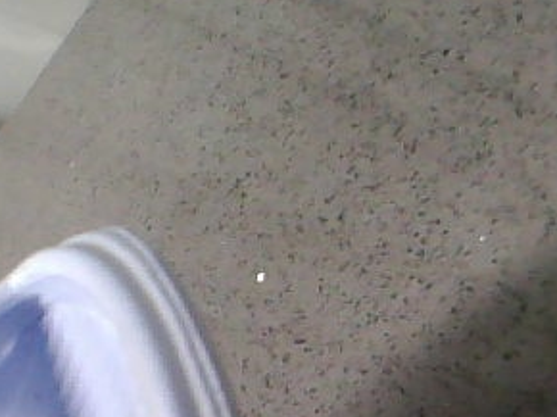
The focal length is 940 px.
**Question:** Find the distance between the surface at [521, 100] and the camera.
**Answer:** 31.2 cm

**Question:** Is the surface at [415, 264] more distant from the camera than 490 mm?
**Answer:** No

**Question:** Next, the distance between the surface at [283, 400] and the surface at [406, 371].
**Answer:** 6.5 cm

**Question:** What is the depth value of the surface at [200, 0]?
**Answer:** 51.7 cm

